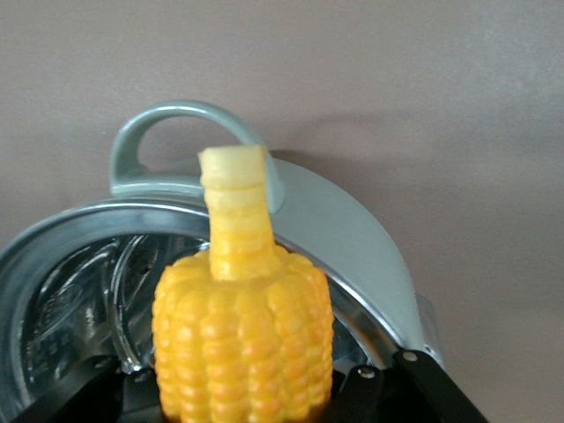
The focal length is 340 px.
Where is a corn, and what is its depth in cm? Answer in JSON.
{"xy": [243, 315], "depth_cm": 8.0}
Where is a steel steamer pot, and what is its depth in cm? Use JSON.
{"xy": [81, 272], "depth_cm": 17.5}
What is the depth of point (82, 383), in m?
0.10
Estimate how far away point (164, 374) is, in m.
0.09
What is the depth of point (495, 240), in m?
0.24
